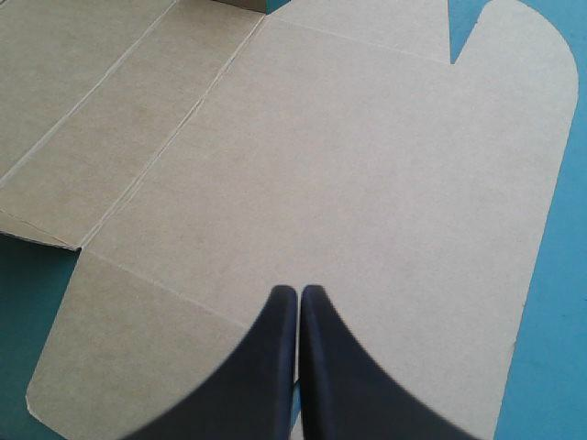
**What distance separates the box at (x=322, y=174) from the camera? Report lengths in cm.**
approximately 34.0 cm

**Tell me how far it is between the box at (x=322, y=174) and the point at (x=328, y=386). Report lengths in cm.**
approximately 27.1 cm

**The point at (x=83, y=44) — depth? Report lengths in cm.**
approximately 43.0 cm

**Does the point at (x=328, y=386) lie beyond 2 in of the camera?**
yep

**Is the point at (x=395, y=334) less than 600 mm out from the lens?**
yep

